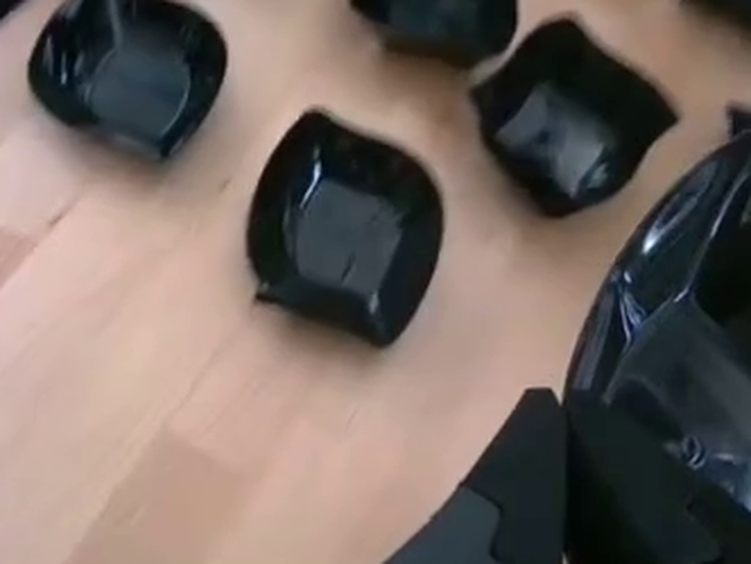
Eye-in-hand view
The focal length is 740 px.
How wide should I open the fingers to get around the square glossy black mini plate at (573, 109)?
about 3.9 inches

